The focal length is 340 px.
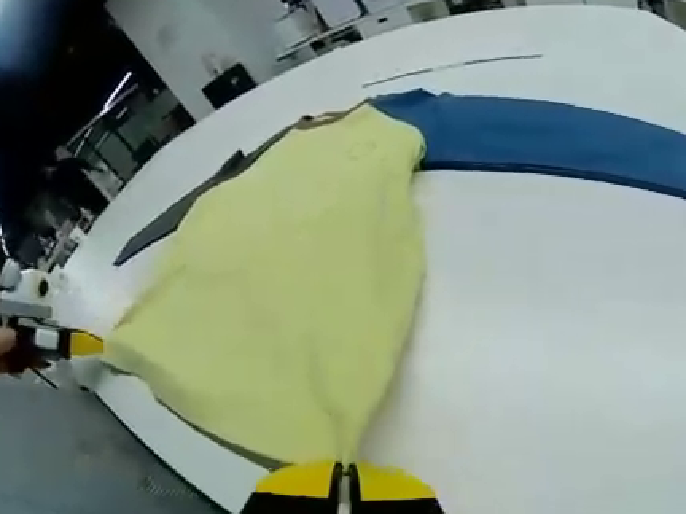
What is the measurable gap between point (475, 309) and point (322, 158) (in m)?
0.243

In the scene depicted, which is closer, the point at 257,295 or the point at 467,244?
the point at 467,244

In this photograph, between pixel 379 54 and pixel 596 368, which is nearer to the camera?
pixel 596 368

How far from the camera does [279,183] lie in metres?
0.347

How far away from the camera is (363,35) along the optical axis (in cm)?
195.4

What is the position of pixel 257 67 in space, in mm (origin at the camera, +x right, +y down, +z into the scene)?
(-688, -1593, 2402)

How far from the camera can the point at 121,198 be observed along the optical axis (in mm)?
1215

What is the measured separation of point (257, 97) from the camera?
3.280 feet

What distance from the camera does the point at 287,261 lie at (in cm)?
23.4

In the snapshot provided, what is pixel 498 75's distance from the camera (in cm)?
34.3

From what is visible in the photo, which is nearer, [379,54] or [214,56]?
[379,54]

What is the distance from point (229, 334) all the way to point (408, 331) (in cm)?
12.1

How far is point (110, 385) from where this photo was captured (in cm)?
27.8

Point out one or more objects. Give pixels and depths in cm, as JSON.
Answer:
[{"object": "blue strip", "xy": [576, 144], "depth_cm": 20.2}]

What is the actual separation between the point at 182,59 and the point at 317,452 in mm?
3278

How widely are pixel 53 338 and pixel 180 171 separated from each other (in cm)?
59.3

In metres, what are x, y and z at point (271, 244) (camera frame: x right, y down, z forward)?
(-0.056, -0.011, 0.260)

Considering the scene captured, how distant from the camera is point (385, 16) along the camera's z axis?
5.932 feet
